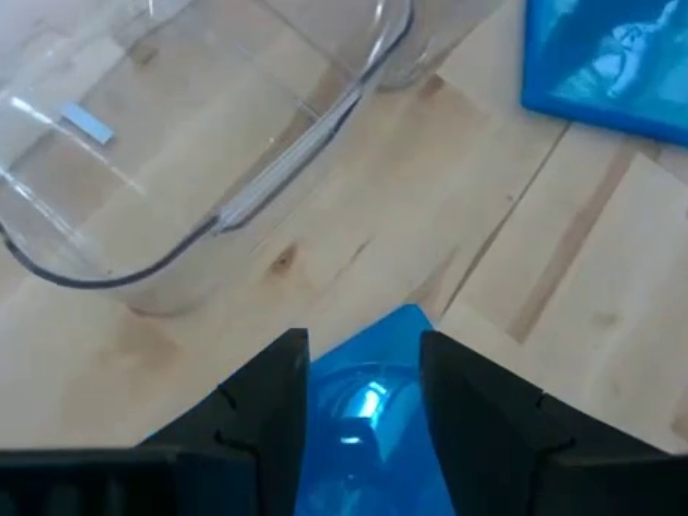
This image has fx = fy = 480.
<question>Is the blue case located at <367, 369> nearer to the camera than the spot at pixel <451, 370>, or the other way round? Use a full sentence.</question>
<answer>The nearer to the camera, of the spot at pixel <451, 370> and the blue case located at <367, 369>, is the spot at pixel <451, 370>.</answer>
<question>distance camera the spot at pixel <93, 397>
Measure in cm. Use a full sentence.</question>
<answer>The spot at pixel <93, 397> has a depth from the camera of 22.2 centimetres.</answer>
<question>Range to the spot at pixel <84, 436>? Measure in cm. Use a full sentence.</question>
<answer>The distance from the camera to the spot at pixel <84, 436> is 21.6 centimetres.</answer>
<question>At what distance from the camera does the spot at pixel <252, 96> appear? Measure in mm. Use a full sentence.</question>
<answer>From the viewpoint of this photo, the spot at pixel <252, 96> is 291 millimetres away.</answer>
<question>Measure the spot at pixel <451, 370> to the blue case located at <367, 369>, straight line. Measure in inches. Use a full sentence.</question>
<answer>In the real scene, the spot at pixel <451, 370> and the blue case located at <367, 369> are separated by 6.2 inches, point to point.</answer>
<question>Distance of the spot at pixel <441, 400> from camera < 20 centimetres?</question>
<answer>Yes.</answer>
